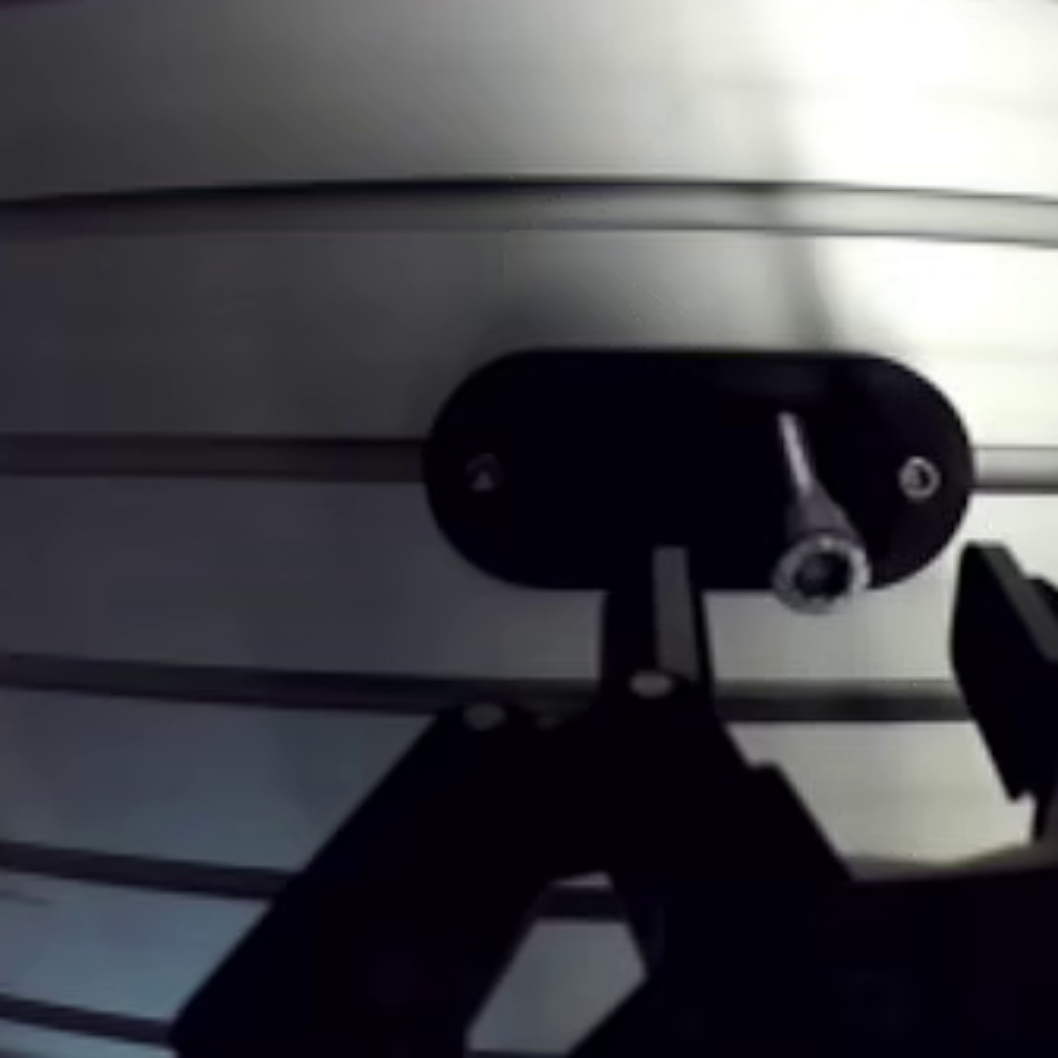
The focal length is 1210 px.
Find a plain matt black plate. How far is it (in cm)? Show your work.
Position in the image: (549, 473)
Edges: (422, 471), (976, 485)
Span in the image = √((976 − 422)² + (485 − 471)²) = 554 px
Physical span ≈ 10.6 cm
Distance from the camera = focal length × physical span / span in the image = 1210 × 10.6 / 554 = 23.2 cm
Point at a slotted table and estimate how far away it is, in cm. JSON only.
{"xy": [237, 284], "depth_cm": 22.8}
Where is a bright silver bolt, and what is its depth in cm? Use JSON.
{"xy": [810, 536], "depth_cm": 19.1}
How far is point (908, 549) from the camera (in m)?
0.228
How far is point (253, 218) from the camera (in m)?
0.229
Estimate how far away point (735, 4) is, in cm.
21.5
